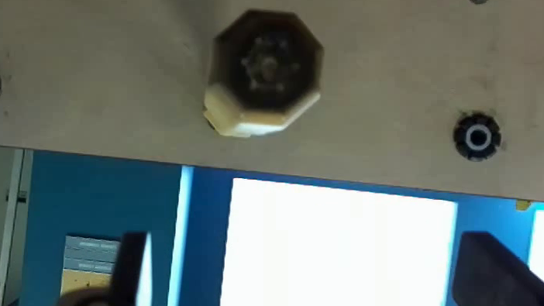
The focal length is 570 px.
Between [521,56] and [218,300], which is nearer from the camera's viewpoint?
[521,56]

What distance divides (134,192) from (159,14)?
5.136 ft

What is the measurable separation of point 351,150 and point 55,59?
7.17 inches

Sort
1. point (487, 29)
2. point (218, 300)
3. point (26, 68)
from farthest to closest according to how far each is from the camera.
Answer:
1. point (218, 300)
2. point (487, 29)
3. point (26, 68)

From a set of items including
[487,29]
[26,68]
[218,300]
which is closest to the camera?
[26,68]

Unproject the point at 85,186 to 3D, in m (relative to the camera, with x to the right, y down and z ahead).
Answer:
(-0.613, 0.109, 1.808)

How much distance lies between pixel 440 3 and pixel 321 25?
0.231 feet

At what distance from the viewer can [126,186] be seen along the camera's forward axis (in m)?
1.83

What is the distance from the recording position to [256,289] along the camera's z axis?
10.932 feet

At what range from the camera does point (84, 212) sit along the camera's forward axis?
5.943 feet

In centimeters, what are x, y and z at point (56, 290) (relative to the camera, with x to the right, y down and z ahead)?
(-72.1, 46.1, 181.3)

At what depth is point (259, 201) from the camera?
3.31 m

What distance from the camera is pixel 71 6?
0.32m

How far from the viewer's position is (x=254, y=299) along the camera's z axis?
10.934 feet

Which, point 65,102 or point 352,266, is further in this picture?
point 352,266

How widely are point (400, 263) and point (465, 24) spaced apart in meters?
3.25

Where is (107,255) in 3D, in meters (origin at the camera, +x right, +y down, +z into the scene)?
(-0.549, 0.342, 1.832)

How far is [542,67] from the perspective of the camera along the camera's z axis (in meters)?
0.36

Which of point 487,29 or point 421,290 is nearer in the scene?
point 487,29

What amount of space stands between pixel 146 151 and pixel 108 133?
0.03m

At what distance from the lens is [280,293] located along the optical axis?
3.36 m

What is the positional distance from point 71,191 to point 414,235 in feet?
7.42

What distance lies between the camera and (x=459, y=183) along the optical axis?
1.177 feet
